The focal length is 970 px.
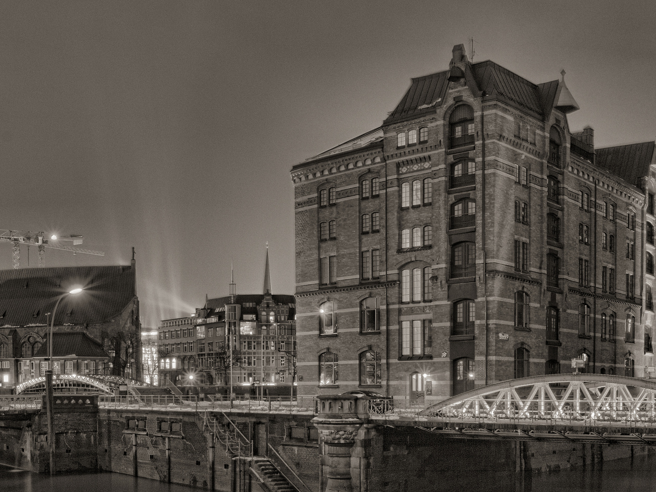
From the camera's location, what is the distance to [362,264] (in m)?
62.9

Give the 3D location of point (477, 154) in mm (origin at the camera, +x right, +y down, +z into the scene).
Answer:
(8702, -5326, 56666)

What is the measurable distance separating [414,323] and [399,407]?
5223 millimetres

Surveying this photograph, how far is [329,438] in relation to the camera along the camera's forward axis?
44.3m

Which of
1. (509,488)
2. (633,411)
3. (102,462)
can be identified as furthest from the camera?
(102,462)

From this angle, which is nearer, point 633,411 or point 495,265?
point 633,411

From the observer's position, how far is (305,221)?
6637 cm

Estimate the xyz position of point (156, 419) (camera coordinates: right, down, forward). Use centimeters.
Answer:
(-1069, 1085, 5995)

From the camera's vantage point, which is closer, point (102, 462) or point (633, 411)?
point (633, 411)

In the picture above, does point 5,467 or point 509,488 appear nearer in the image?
point 509,488

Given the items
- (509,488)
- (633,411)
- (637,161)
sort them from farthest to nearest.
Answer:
(637,161), (509,488), (633,411)

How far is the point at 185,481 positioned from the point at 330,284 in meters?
16.1

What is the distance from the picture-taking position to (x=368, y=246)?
62.5 m

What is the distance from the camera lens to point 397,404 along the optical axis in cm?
5934

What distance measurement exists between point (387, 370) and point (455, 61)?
19385 mm

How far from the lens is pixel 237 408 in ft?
184

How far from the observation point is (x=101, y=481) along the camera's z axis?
195 feet

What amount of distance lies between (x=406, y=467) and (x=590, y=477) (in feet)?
62.4

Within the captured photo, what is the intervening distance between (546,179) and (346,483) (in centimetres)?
2703

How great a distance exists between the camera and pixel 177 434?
190 feet

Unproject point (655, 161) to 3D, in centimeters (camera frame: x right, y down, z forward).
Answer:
(2667, -687, 7976)

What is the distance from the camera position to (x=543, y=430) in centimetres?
4027

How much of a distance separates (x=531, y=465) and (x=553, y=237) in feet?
50.2
